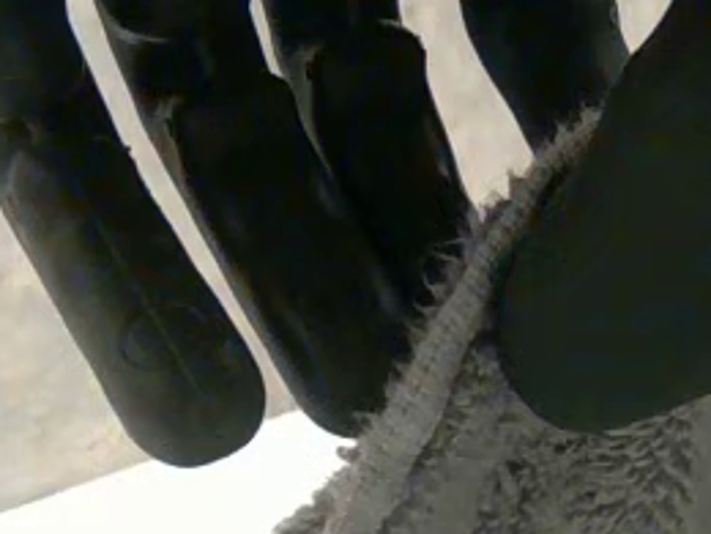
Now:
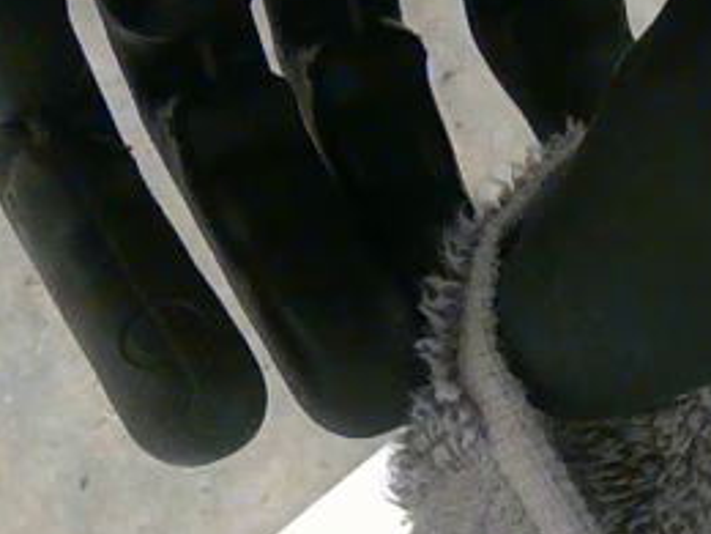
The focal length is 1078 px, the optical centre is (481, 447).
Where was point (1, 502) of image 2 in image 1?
out of view
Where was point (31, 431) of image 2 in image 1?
out of view
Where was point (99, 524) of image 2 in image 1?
out of view
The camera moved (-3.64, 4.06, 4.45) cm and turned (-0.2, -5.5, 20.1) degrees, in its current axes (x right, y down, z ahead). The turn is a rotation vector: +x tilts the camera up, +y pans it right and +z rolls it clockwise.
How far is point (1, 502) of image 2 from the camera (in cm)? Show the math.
Match in image 1: out of view, so can't triangulate
Depth ≈ 62.6 cm
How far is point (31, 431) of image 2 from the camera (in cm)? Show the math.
Match in image 1: out of view, so can't triangulate
Depth ≈ 63.0 cm
